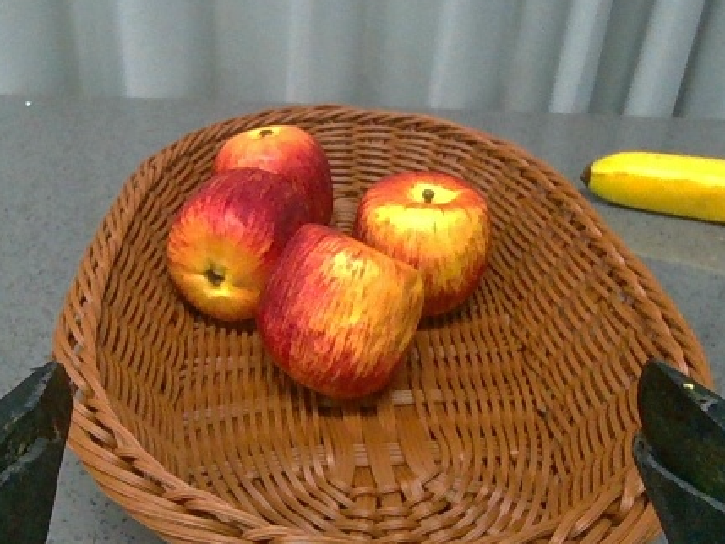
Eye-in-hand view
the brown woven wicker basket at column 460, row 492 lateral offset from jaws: 5.8 cm right
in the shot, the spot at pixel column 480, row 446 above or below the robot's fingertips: Below
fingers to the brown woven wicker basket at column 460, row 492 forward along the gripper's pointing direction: 9.0 cm
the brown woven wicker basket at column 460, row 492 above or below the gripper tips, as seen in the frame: Below
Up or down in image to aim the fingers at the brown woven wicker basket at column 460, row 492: Down
